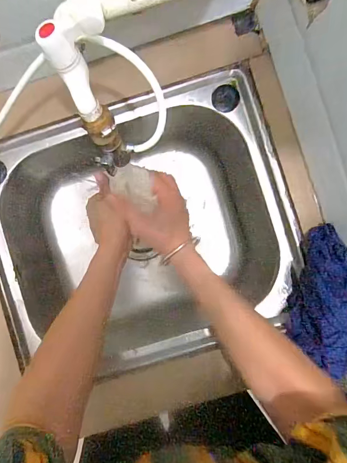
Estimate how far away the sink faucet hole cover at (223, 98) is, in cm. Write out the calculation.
Endpoints: (225, 83), (225, 113)
True size ≈ 4.3 cm
Size in the image = 113 - 83 = 30 px
Focal length ≈ 330 px
Depth = focal length · true size / size in the image = 330 · 4.3 / 30 = 47.3 cm
